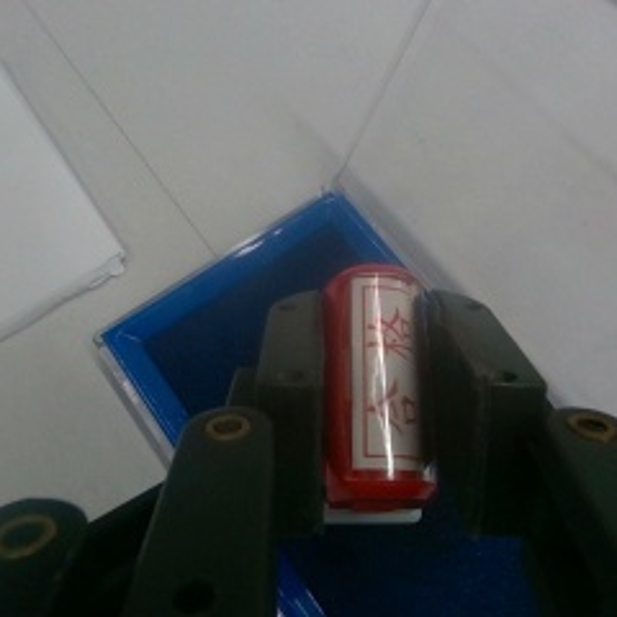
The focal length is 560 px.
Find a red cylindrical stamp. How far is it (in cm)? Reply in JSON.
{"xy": [381, 482], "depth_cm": 8.5}
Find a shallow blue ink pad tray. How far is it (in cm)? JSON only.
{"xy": [420, 569], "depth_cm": 13.5}
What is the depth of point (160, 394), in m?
0.15
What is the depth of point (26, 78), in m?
0.21
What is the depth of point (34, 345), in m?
0.17
